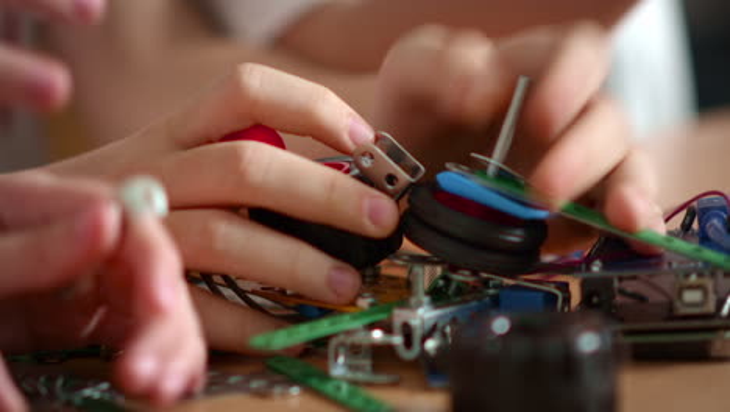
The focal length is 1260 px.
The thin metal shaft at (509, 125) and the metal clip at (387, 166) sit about 37 millimeters from each other.
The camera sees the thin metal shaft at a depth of 360 millimeters.
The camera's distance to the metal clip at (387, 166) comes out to 356 millimeters.
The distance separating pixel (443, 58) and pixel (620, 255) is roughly 81 millimeters.
